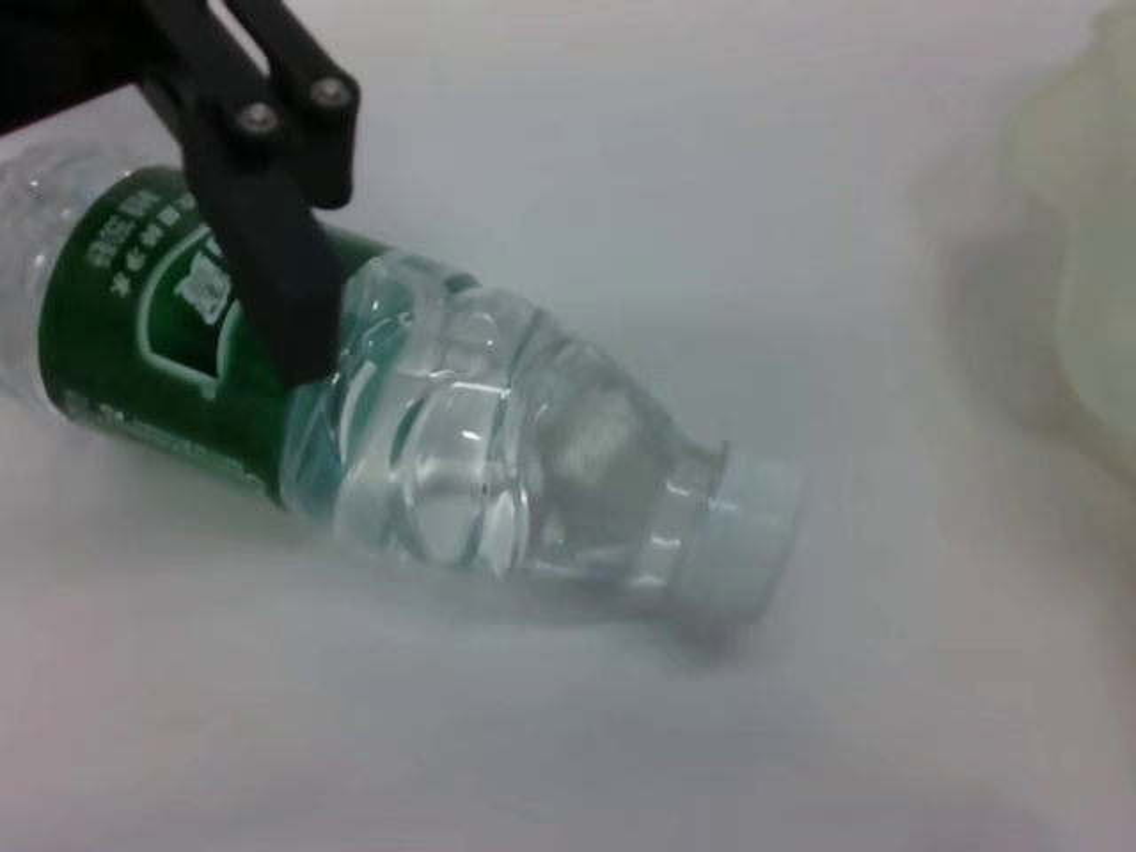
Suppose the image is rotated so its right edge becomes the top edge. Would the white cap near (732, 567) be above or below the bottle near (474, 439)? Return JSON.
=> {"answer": "above"}
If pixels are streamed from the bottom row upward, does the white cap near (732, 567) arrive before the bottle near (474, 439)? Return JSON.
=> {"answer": "yes"}
